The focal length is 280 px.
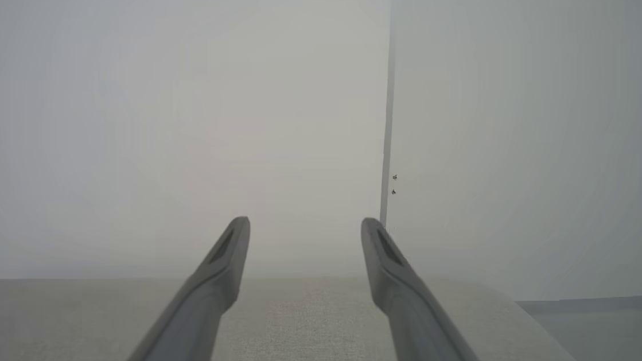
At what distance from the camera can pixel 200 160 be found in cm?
60.0

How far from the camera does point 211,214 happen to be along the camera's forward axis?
0.64 meters

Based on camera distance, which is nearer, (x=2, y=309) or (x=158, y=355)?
(x=158, y=355)

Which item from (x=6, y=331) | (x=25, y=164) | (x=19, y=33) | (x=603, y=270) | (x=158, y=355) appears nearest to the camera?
(x=158, y=355)

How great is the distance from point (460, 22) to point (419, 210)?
1.313 ft

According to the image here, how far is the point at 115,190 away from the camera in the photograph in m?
0.61

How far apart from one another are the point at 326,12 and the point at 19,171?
2.473ft

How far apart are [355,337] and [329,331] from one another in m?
0.03

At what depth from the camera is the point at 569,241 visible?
2.425 ft

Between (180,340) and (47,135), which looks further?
(47,135)

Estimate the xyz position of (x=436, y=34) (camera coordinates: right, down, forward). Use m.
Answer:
(0.226, -0.286, 0.564)

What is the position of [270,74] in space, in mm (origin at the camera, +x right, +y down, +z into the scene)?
(-101, -211, 558)

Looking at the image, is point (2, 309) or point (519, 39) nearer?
point (2, 309)

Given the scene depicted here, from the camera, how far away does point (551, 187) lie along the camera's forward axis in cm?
69.3

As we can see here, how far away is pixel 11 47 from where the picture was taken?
1.638ft

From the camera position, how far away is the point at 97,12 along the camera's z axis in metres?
0.50

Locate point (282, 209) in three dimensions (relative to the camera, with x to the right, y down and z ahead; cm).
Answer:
(-8.8, 6.5, 64.6)

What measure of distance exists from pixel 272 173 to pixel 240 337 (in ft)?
1.13

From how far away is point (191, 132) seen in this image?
0.58 m

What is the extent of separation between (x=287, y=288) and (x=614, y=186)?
81.1 cm

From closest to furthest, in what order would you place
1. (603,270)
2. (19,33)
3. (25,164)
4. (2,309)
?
(2,309) < (19,33) < (25,164) < (603,270)

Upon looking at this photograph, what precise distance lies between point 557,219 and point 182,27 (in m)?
0.95

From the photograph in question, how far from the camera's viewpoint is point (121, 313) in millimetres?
386
